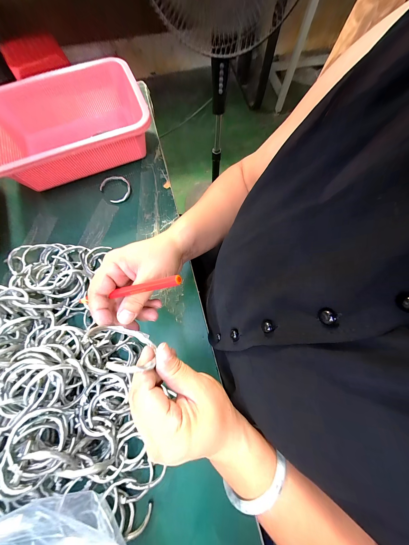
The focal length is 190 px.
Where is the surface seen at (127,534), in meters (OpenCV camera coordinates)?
(-0.094, 0.317, 0.230)

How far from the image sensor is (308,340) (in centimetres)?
13.2

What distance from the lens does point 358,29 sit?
0.848 metres

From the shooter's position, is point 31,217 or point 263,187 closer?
point 263,187

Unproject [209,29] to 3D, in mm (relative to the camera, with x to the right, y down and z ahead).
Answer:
(10, -502, 392)

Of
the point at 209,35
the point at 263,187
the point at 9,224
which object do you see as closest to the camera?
the point at 263,187

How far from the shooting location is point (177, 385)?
156 mm

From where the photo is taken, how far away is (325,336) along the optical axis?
125 mm

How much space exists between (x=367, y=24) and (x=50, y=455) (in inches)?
67.24

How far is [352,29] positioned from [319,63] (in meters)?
1.344

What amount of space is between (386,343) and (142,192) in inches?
16.55

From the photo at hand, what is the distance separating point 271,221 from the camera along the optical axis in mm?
178

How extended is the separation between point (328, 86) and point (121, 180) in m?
1.316

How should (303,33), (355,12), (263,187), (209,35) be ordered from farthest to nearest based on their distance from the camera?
(303,33) → (355,12) → (209,35) → (263,187)

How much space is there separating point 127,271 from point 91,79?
1.589 ft

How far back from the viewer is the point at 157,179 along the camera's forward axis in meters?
0.405

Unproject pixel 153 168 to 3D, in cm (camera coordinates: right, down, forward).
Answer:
(-11.1, -22.5, 41.2)

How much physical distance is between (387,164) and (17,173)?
499 mm

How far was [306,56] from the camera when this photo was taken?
1.644 metres

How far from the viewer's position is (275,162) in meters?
0.187

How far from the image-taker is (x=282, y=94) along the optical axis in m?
1.589

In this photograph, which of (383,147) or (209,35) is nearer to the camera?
(383,147)

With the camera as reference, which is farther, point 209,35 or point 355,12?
point 355,12
